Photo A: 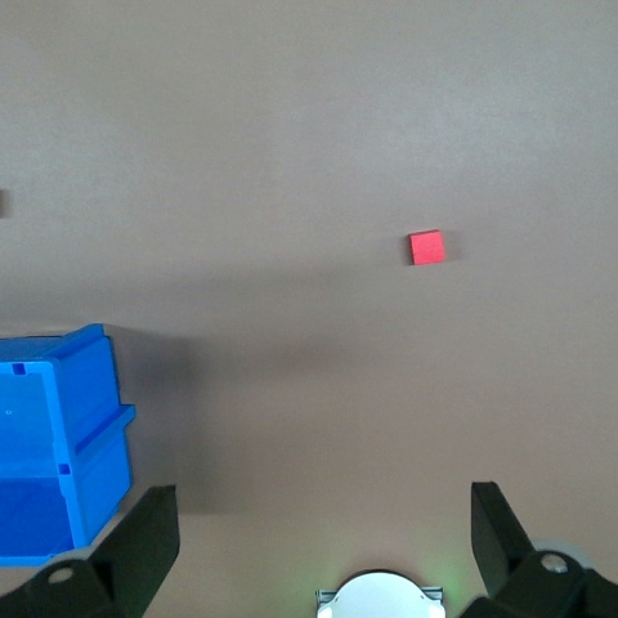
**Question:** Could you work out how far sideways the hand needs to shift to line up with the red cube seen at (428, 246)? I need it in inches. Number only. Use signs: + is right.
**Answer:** +3.8

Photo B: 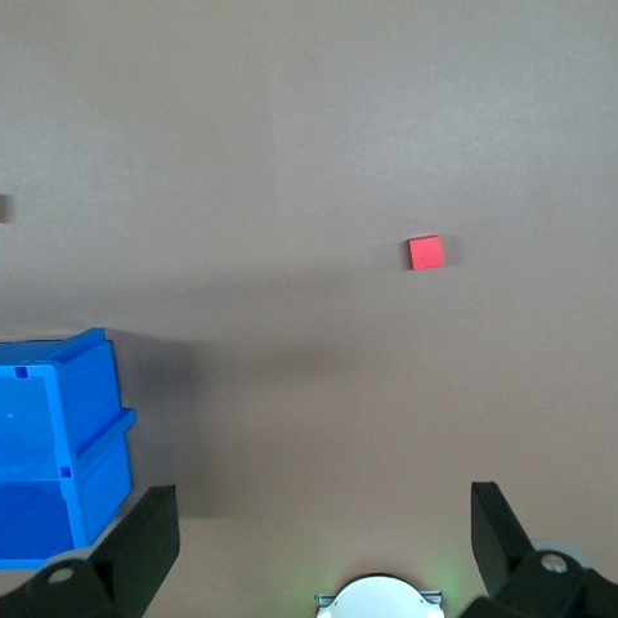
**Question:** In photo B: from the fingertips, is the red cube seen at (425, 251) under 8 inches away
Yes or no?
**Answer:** No.

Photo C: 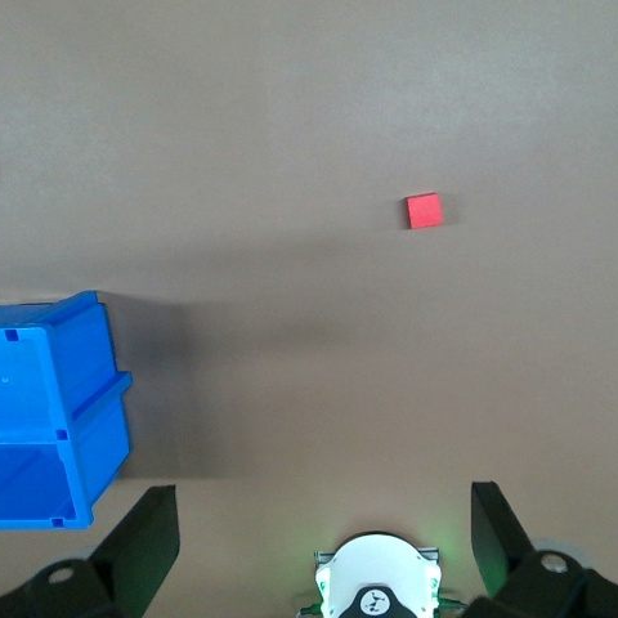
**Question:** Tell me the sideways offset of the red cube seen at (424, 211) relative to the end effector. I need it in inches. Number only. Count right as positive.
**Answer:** +3.5

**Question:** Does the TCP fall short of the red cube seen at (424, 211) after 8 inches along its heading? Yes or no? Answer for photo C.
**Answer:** Yes.

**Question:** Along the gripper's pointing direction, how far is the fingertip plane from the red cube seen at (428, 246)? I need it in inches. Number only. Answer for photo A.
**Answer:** 16.8

